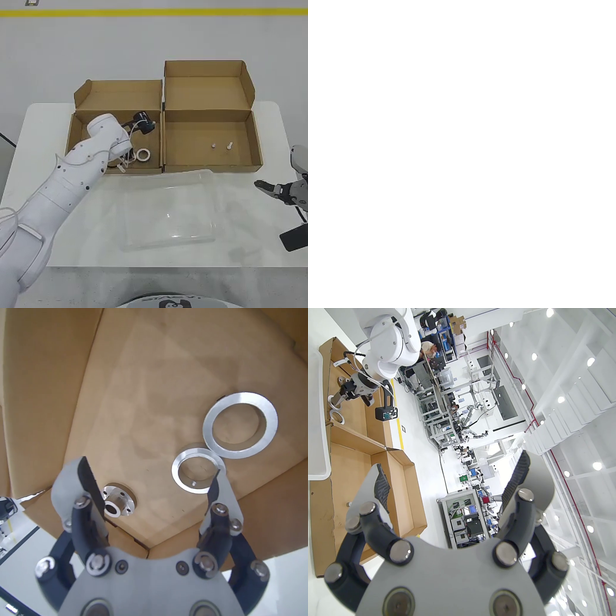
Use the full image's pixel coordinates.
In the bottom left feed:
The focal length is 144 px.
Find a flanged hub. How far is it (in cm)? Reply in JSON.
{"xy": [116, 503], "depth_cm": 18.8}
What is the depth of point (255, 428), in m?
0.109
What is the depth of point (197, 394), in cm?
11.2
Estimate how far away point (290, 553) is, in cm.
16.0
